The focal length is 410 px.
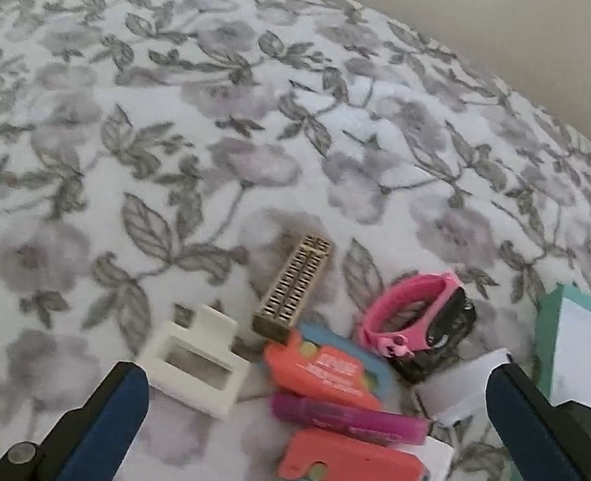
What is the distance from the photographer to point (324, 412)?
192 millimetres

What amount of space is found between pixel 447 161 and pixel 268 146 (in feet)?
0.516

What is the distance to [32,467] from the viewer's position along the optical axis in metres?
0.060

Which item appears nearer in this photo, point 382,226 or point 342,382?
point 342,382

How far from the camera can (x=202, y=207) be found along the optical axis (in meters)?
0.270

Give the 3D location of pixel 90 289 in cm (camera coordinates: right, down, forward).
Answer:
(-12.4, 2.9, 22.5)

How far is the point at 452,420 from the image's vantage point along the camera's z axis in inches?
8.42

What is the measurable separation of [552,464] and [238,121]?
0.304 metres

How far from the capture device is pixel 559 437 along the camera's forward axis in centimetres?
6.7

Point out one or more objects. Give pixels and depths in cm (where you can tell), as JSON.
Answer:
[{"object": "purple marker", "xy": [350, 415], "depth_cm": 18.8}, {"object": "brown comb-like block", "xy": [294, 285], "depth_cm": 22.2}, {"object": "pink band", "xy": [407, 309]}]

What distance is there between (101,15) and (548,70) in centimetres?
55.0

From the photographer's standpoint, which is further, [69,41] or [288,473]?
[69,41]

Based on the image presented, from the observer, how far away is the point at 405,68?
40.6cm

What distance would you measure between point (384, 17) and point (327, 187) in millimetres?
311

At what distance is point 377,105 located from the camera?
0.359 metres

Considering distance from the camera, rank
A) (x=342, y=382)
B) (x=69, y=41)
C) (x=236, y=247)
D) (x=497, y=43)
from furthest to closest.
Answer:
(x=497, y=43) > (x=69, y=41) > (x=236, y=247) > (x=342, y=382)

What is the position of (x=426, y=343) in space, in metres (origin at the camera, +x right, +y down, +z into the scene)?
(0.070, 0.055, 0.207)

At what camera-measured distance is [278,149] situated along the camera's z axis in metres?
0.309
